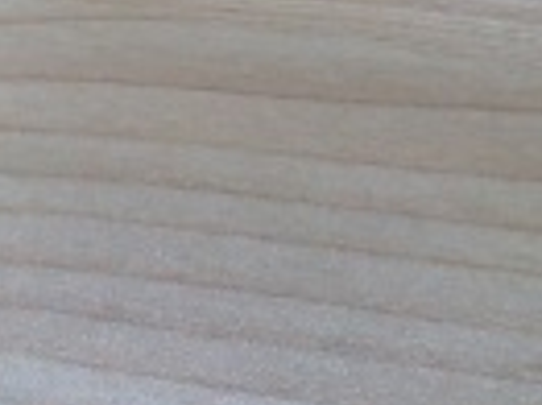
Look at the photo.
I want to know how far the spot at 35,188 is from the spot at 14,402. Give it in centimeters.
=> 3
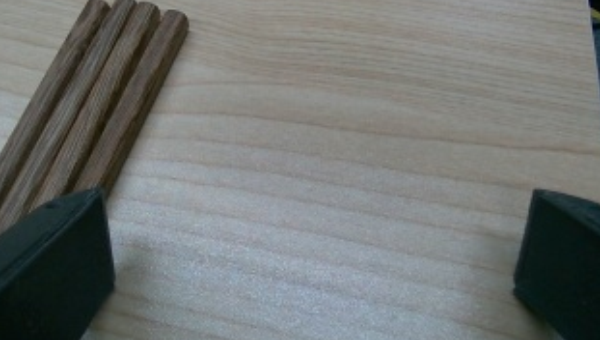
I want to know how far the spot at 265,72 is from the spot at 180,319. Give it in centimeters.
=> 7
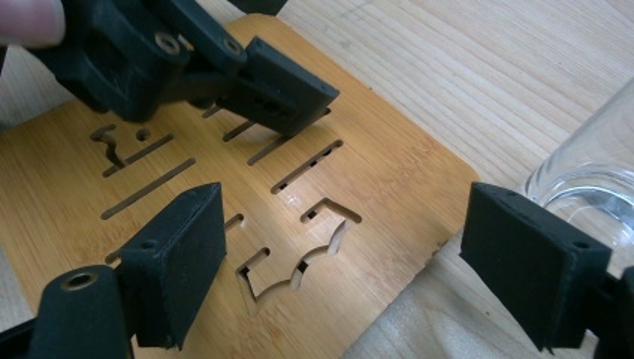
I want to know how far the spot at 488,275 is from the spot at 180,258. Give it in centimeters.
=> 8
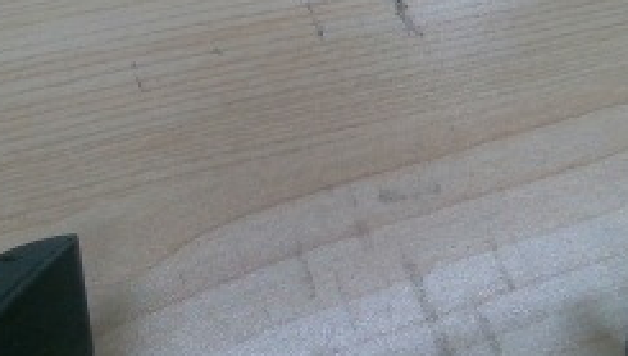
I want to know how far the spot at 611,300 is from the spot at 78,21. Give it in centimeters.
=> 13
